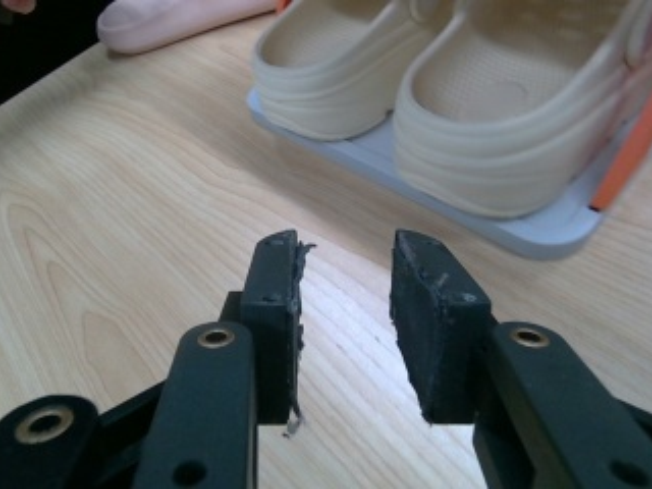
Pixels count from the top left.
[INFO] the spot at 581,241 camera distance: 20 cm.
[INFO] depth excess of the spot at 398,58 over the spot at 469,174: 7 cm.
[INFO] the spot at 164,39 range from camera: 42 cm.
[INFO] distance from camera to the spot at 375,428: 18 cm.
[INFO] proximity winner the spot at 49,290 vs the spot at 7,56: The spot at 49,290.
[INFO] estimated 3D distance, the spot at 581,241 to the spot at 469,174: 6 cm.
